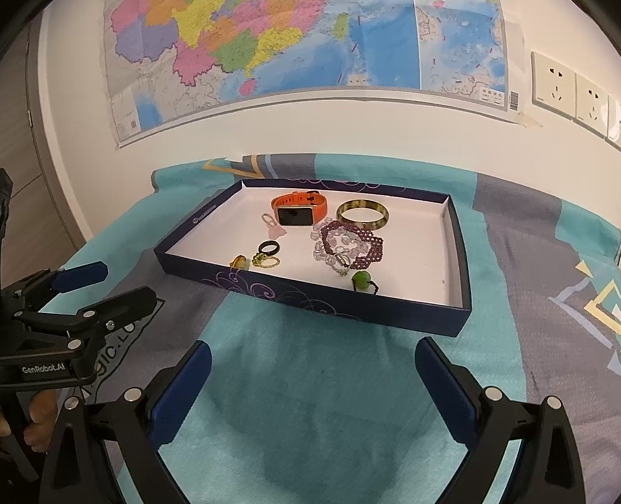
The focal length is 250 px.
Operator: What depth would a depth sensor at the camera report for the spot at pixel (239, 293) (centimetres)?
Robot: 21.7
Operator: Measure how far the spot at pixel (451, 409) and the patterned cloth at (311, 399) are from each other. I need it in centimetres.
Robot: 9.4
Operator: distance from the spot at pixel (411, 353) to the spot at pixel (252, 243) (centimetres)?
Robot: 19.8
